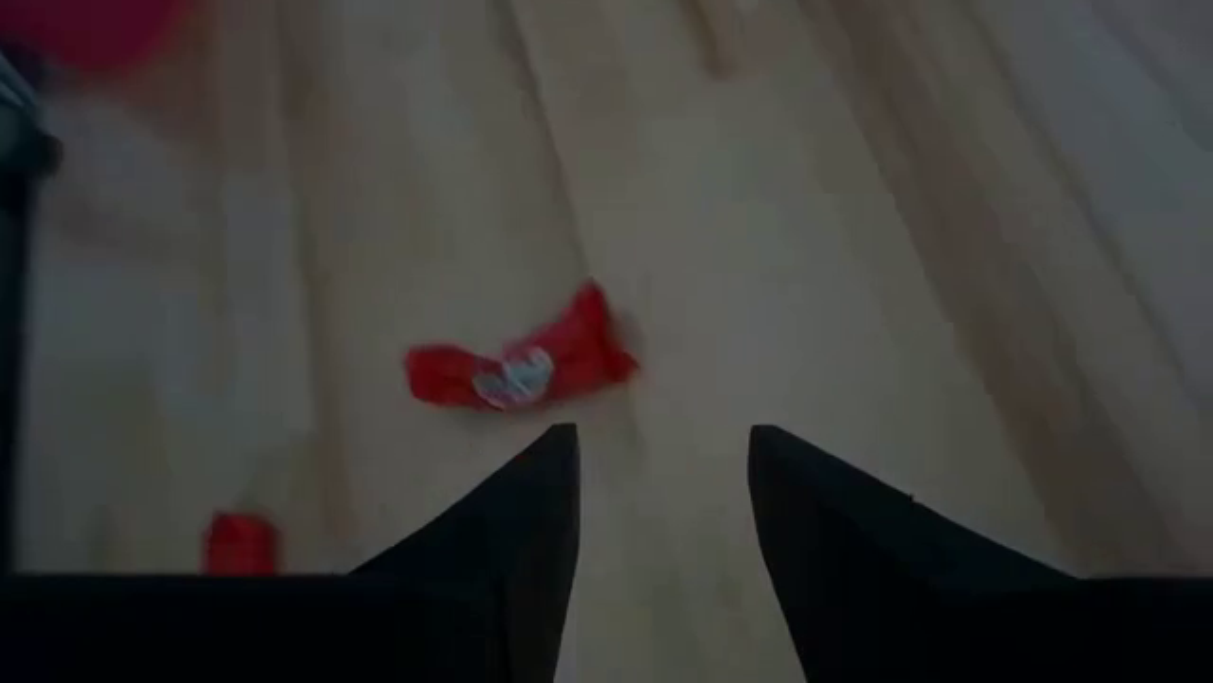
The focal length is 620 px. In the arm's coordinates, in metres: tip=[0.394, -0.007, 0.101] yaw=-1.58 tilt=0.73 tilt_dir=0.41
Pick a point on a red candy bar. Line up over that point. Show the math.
Red candy bar: pixel (571, 359)
Where the gripper would land: (753, 488)
Offset right in the image ≈ -0.060 m
Offset up in the image ≈ 0.045 m
Image right, in the arm's axes = (cos(yaw), sin(yaw)) = (cos(-1.58), sin(-1.58)) = (-0.009, -1.000)
Image up, in the arm's axes = (-sin(yaw), cos(yaw)) = (1.000, -0.009)
Move = offset right × image right + offset up × image up = -0.060 × (-0.009, -1.000) + 0.045 × (1.000, -0.009) = (0.046, 0.060) m
New position = tip + move = (0.394, -0.007) + (0.046, 0.060) = (0.440, 0.053) m
Length of the move = √(0.046² + 0.060²) = 0.076 m
Lined up before moving (within 0.02 m)? 0.076 ≥ 0.02, so no
